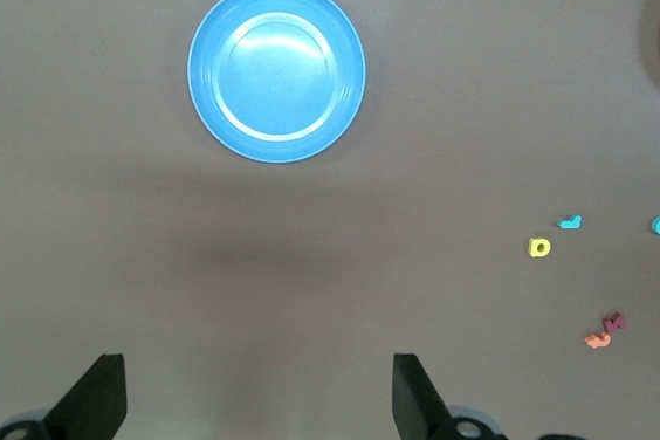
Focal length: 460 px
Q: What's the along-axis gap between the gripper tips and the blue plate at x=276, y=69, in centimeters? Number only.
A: 37.3
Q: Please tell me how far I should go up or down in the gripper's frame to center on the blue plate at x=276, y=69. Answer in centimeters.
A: 17.1 up
